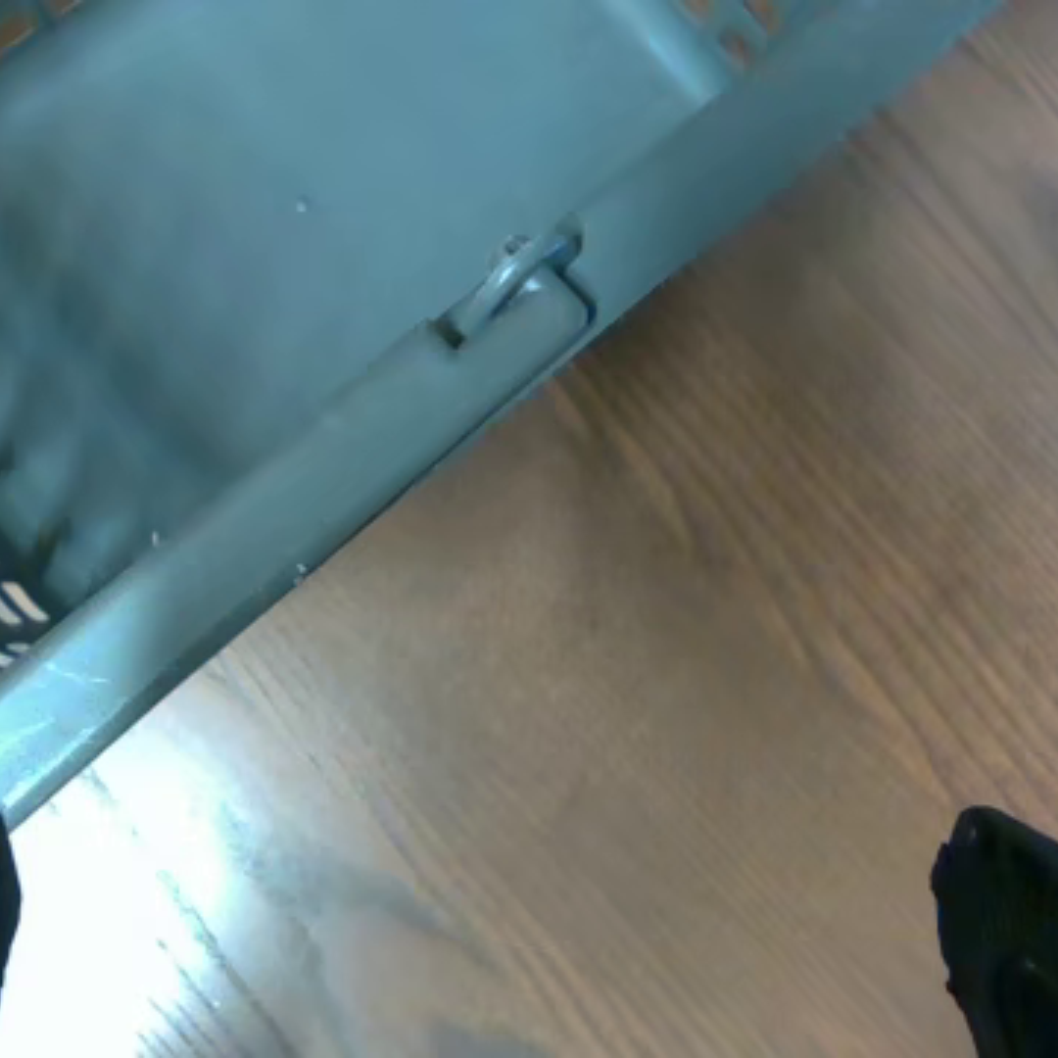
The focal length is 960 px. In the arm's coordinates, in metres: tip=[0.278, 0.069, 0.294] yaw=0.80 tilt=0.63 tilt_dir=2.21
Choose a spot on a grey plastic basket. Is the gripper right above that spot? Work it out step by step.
Grey plastic basket: pixel (7, 348)
Where the gripper would land: (378, 734)
Error right in the image ≈ -0.155 m
Error up in the image ≈ 0.153 m
Image right, in the arm's axes = (cos(yaw), sin(yaw)) = (cos(0.80), sin(0.80)) = (0.697, 0.717)
Image up, in the arm's axes = (-sin(yaw), cos(yaw)) = (-0.717, 0.697)
Move = error right × image right + error up × image up = -0.155 × (0.697, 0.717) + 0.153 × (-0.717, 0.697) = (-0.218, -0.004) m
Target = tip + move = (0.278, 0.069) + (-0.218, -0.004) = (0.060, 0.065) m
Distance to move = √((-0.218)² + (-0.004)²) = 0.218 m
Lined up (within 0.02 m)? 0.218 ≥ 0.02, so no
